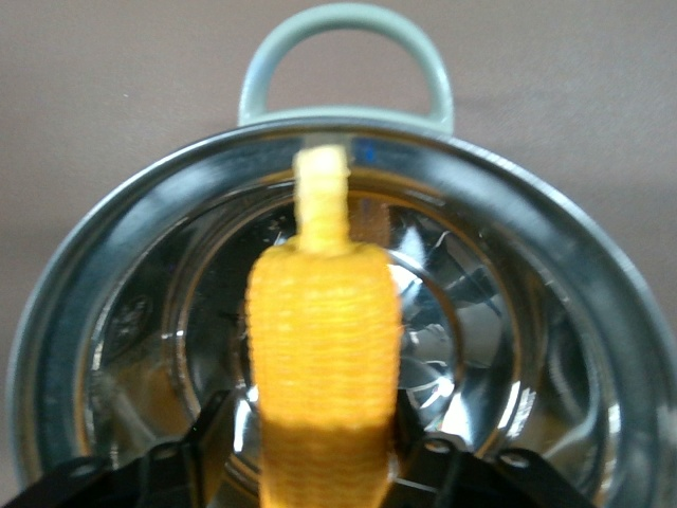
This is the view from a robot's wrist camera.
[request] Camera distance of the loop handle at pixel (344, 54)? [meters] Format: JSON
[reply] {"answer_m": 0.243}
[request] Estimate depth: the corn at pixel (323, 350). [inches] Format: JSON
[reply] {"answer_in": 5.2}
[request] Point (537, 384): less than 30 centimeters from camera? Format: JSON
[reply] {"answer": true}
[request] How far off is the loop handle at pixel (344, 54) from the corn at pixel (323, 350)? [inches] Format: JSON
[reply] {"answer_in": 7.4}
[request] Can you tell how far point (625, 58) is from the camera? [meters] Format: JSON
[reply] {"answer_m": 0.230}
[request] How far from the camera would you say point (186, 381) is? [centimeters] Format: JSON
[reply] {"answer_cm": 20.7}
